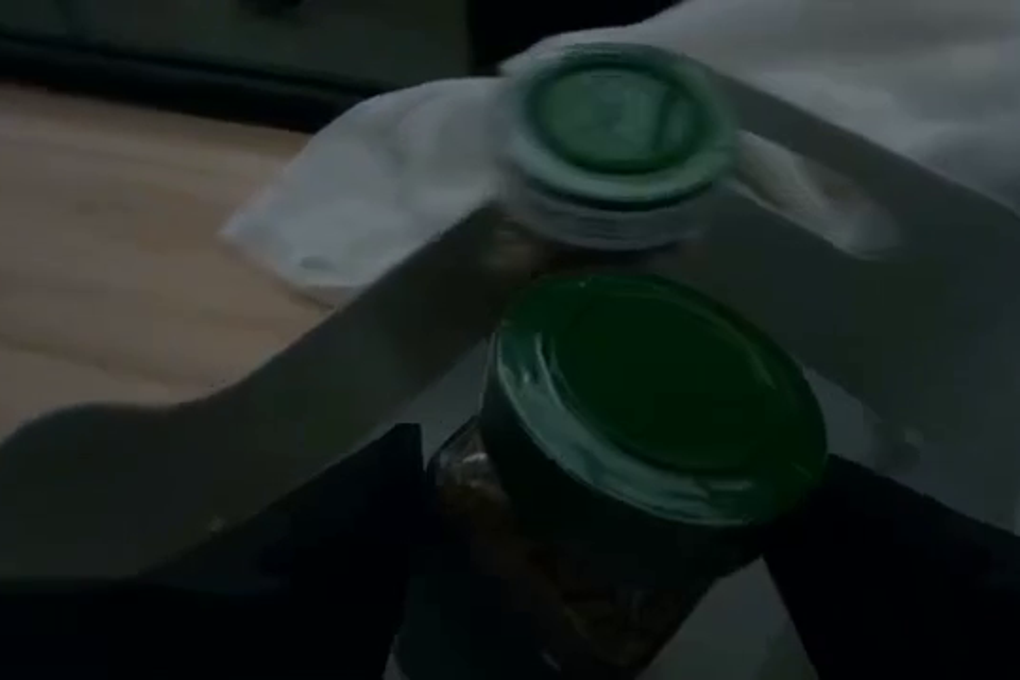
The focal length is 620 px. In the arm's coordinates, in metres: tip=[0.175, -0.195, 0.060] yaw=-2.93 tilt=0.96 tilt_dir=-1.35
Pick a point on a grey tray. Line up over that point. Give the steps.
Grey tray: at (985, 340)
Going straight down, the gripper lands at: (595, 448)
Error right in the picture ≈ 0.101 m
Error up in the picture ≈ 0.040 m
Picture right, in the arm's axes = (cos(yaw), sin(yaw)) = (cos(-2.93), sin(-2.93)) = (-0.978, -0.210)
Picture up, in the arm's axes = (-sin(yaw), cos(yaw)) = (0.210, -0.978)
Move = error right · picture right + error up · picture up = 0.101 · (-0.978, -0.210) + 0.040 · (0.210, -0.978) = (-0.090, -0.060) m
New position = tip + move = (0.175, -0.195) + (-0.090, -0.060) = (0.085, -0.255) m
Distance to move = √((-0.090)² + (-0.060)²) = 0.108 m
Lined up before moving (within 0.02 m)? 0.108 ≥ 0.02, so no
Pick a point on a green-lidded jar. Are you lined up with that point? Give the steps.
Green-lidded jar: at (654, 408)
Going straight down, the gripper lands at: (595, 448)
Error right in the picture ≈ 0.004 m
Error up in the picture ≈ -0.010 m (measured in the arm's xy plane; from this camera angle, the point appears above the landing spot)
Picture right, in the arm's axes = (cos(yaw), sin(yaw)) = (cos(-2.93), sin(-2.93)) = (-0.978, -0.210)
Picture up, in the arm's axes = (-sin(yaw), cos(yaw)) = (0.210, -0.978)
Move = error right · picture right + error up · picture up = 0.004 · (-0.978, -0.210) + (-0.010) · (0.210, -0.978) = (-0.006, 0.009) m
New position = tip + move = (0.175, -0.195) + (-0.006, 0.009) = (0.169, -0.186) m
Distance to move = √((-0.006)² + 0.009²) = 0.011 m
Lined up (within 0.02 m)? 0.011 < 0.02, so yes
